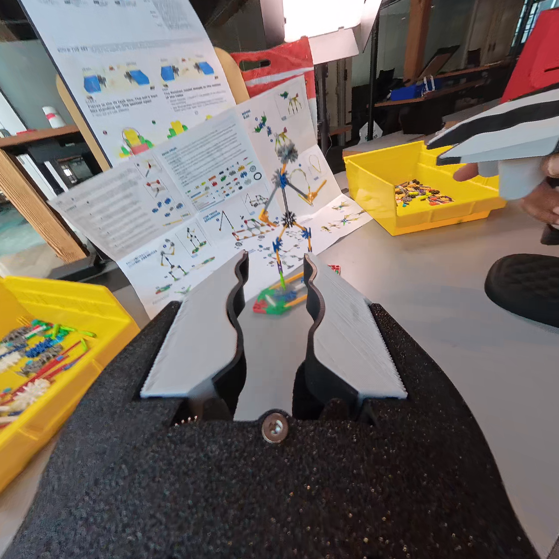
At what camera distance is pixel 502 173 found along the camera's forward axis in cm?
18.6

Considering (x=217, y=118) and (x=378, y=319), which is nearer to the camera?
(x=378, y=319)

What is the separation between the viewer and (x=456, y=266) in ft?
1.202

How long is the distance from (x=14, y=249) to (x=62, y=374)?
163.91 inches

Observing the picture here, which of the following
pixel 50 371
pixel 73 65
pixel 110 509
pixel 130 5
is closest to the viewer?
pixel 110 509

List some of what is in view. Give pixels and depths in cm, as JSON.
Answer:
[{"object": "table", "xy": [441, 313], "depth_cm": 30.4}]

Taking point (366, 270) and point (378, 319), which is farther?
point (366, 270)

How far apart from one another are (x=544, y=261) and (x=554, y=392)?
7.57 inches

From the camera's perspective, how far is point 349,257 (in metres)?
0.440

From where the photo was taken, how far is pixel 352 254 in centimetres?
44.6

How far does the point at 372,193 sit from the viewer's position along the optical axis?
498mm

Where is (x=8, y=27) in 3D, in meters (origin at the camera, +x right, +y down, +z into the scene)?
(-3.261, -3.034, 2.823)

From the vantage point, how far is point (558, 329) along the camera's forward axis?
0.849 feet

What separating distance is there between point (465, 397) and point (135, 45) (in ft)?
2.406

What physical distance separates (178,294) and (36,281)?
19.7cm

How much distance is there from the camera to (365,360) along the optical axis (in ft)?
0.237

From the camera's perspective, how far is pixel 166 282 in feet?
1.549

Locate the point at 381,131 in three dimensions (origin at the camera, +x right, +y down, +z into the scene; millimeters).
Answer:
(1297, -1882, 2981)
